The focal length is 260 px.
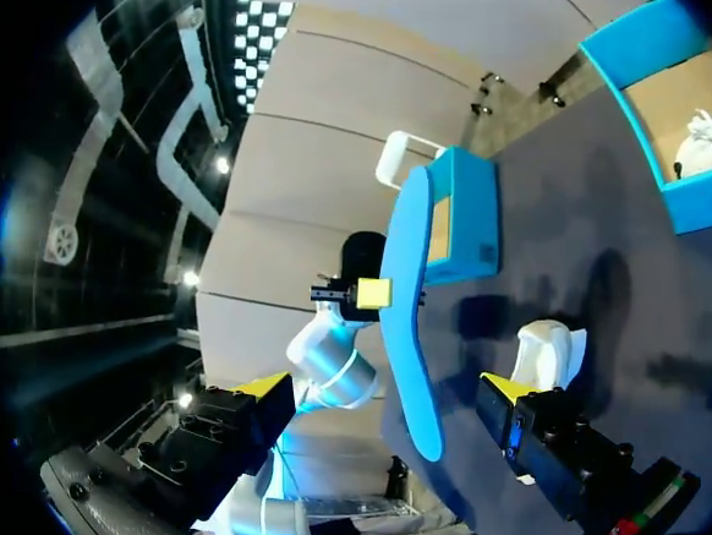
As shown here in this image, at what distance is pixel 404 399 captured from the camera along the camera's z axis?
0.697 feet

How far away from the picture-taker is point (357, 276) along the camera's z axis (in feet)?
1.027

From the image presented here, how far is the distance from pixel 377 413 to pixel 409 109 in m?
2.639

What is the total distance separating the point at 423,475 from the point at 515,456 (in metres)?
0.781

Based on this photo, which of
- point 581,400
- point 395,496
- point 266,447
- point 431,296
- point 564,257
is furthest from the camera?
point 395,496

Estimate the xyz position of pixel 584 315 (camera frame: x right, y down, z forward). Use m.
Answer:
(0.362, 0.071, 0.287)

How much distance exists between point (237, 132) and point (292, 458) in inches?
229.67

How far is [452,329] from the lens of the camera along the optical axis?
653mm

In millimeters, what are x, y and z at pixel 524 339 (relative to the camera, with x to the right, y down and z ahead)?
(250, 107, 316)

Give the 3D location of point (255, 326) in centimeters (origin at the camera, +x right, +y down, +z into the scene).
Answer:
(-71.6, 39.7, 168.1)

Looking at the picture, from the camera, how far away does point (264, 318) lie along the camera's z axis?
65.99 inches

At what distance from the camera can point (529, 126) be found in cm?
128.7

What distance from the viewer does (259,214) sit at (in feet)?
6.268

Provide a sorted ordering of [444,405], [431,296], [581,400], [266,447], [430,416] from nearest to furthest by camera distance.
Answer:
[266,447] → [430,416] → [581,400] → [444,405] → [431,296]

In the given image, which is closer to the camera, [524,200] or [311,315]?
[524,200]

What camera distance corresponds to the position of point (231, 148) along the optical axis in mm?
4809

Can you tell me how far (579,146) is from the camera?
1.035 feet

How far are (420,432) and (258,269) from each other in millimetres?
1723

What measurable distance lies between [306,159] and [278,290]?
102.0cm

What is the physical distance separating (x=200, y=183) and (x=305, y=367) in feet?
19.695

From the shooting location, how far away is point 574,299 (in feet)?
1.029

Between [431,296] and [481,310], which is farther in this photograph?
[431,296]

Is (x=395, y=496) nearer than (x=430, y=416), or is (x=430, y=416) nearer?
(x=430, y=416)
